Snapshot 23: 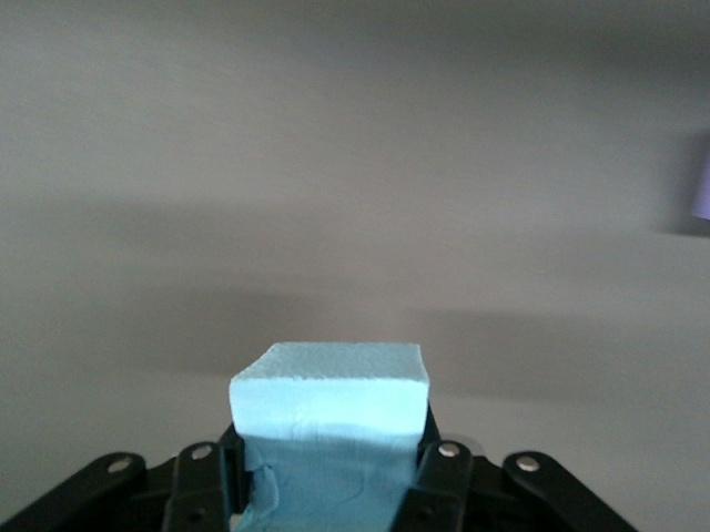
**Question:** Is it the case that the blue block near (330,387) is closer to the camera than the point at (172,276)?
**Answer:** Yes.

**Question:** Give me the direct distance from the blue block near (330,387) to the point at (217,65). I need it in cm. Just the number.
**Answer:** 22.8

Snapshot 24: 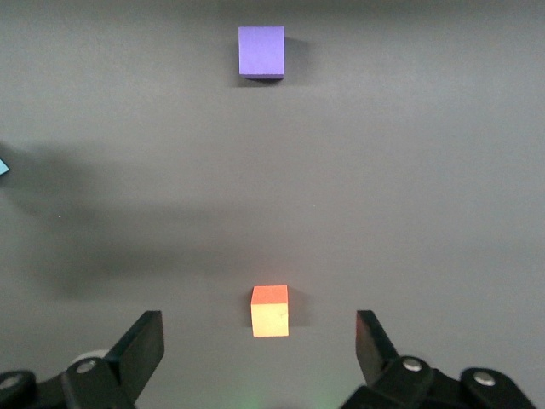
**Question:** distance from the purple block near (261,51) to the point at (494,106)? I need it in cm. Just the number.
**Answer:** 36.5

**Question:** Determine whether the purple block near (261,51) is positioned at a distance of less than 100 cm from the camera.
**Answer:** Yes.

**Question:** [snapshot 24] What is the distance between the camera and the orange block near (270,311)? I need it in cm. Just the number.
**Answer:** 53.7

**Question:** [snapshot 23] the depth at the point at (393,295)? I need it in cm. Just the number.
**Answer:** 29.7

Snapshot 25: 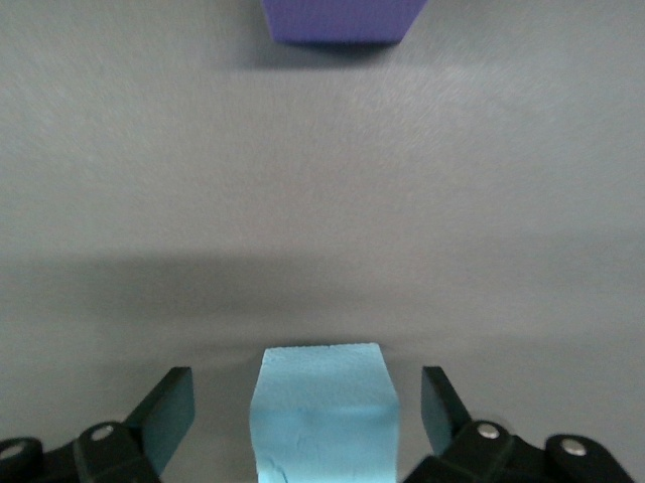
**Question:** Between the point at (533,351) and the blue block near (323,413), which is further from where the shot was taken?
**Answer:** point at (533,351)

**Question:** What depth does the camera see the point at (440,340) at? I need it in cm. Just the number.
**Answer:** 20.9

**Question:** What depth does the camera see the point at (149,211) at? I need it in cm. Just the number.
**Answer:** 19.1

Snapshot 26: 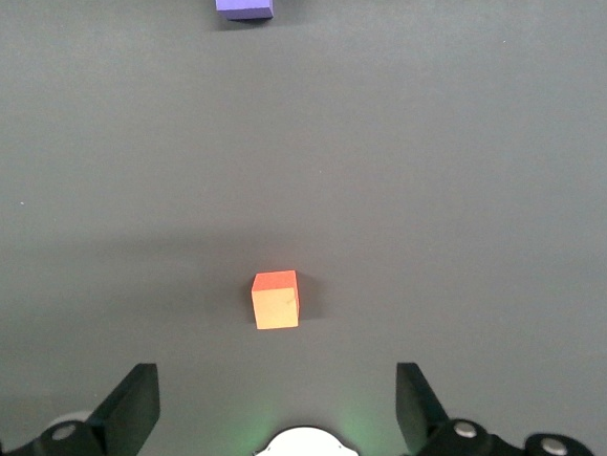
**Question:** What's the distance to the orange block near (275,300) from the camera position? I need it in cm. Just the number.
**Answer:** 56.5

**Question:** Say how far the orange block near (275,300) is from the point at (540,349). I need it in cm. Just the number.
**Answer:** 44.3

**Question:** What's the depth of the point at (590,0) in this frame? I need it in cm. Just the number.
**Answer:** 50.6

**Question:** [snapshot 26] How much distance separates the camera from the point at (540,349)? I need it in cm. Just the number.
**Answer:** 65.4

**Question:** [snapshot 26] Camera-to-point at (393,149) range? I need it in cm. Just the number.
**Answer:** 56.1

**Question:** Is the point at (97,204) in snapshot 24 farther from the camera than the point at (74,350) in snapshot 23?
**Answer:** Yes.

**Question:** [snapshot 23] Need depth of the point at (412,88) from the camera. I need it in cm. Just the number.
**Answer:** 26.1

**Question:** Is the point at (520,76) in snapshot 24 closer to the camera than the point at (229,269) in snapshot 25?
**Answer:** No.

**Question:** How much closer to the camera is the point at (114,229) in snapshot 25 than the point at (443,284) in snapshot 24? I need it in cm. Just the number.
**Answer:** 38.9

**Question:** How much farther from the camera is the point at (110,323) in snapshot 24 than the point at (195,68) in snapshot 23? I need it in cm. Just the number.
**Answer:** 35.9

